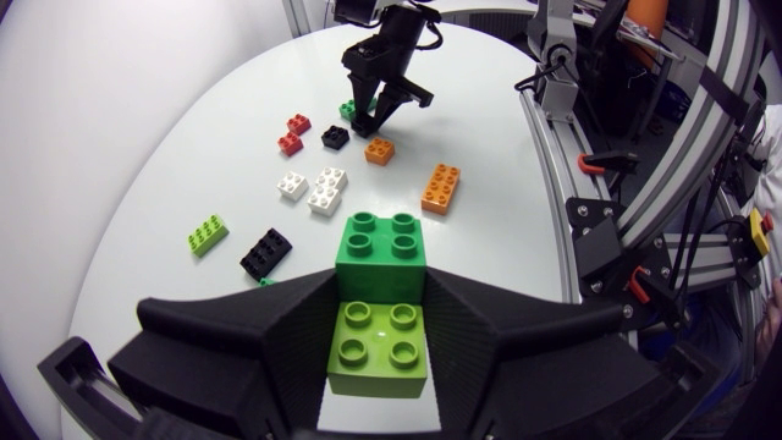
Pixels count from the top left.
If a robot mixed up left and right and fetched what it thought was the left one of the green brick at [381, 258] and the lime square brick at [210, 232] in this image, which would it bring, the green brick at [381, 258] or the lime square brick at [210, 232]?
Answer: the green brick
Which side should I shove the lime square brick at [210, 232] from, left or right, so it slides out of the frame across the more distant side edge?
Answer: left
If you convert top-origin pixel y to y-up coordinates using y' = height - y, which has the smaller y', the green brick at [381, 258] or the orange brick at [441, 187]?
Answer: the green brick
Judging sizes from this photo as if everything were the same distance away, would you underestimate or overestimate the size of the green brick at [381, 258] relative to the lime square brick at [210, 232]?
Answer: overestimate
